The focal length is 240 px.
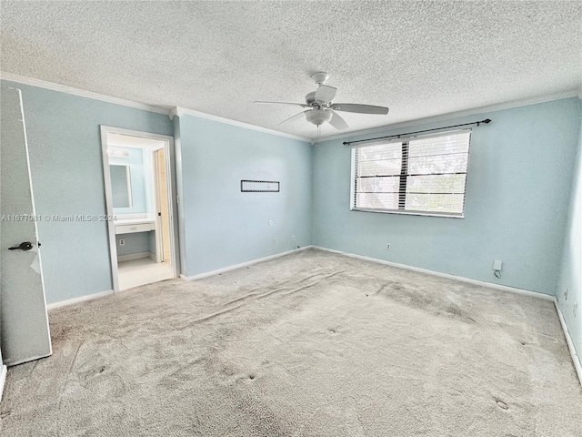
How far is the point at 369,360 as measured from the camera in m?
1.92

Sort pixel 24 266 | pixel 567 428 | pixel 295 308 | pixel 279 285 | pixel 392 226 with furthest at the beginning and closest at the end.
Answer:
pixel 392 226 → pixel 279 285 → pixel 295 308 → pixel 24 266 → pixel 567 428

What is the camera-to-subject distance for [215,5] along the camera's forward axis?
1453 mm

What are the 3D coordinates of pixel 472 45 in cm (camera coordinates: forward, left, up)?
(184, -136, 130)

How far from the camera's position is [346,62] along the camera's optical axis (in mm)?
2090

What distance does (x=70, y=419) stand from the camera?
1.40 metres

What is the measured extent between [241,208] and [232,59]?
2.49 metres

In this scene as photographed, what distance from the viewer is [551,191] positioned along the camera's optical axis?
2898mm

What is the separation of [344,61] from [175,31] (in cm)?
131

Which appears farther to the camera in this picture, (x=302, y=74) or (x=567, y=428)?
(x=302, y=74)

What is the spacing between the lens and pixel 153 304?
112 inches

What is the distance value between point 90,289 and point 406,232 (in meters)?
4.60

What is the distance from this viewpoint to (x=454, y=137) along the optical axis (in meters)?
3.62

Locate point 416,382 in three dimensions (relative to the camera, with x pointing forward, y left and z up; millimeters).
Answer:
(1687, -870, -1134)

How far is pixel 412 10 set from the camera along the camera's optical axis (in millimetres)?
1491

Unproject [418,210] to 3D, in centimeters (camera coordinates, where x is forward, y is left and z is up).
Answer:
(403, -211, 13)

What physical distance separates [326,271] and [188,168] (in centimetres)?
264

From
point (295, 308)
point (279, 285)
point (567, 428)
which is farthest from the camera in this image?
point (279, 285)

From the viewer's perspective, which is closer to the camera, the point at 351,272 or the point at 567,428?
the point at 567,428

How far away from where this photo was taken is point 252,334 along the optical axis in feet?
7.39

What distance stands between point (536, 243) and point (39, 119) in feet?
19.2

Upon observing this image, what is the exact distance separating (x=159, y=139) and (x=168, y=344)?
8.71 ft
